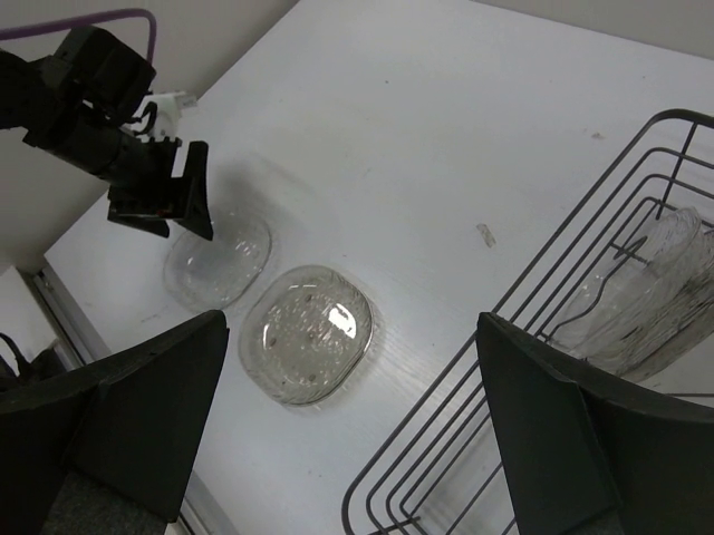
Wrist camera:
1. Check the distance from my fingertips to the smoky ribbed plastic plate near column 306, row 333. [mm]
338 millimetres
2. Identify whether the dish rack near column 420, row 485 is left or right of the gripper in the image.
right
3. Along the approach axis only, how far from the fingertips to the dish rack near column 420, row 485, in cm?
1.6 centimetres
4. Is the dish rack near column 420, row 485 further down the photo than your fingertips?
yes
